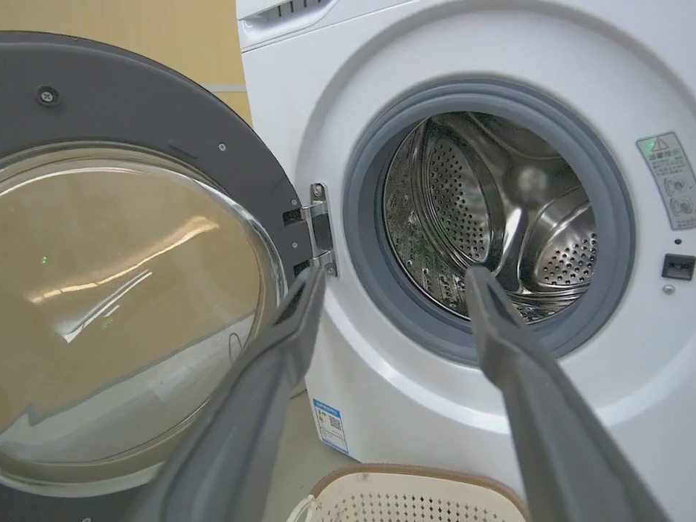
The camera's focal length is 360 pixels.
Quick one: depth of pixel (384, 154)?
Depth: 43.5 centimeters.
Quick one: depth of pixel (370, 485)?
Depth: 51.8 centimeters.
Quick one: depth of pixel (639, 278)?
Depth: 28.7 centimeters.
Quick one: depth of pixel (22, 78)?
Depth: 31.4 centimeters.
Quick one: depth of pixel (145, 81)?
Depth: 35.8 centimeters.
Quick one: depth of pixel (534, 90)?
Depth: 29.6 centimeters.
